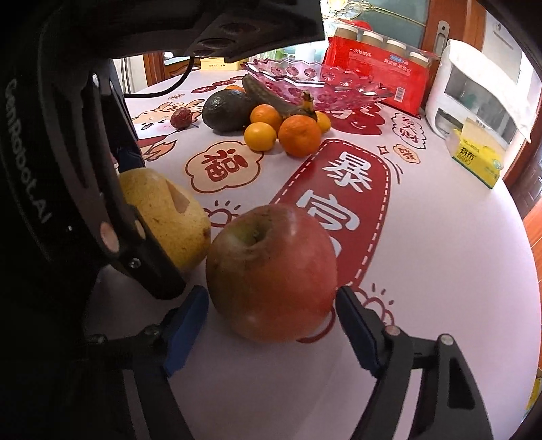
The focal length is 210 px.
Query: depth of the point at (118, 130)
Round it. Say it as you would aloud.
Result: Nine centimetres.
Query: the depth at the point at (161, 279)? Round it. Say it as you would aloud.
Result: Eight centimetres.
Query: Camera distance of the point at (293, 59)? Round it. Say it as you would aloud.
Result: Thirty-five centimetres.
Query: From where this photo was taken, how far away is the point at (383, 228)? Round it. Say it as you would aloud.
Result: Sixteen centimetres.
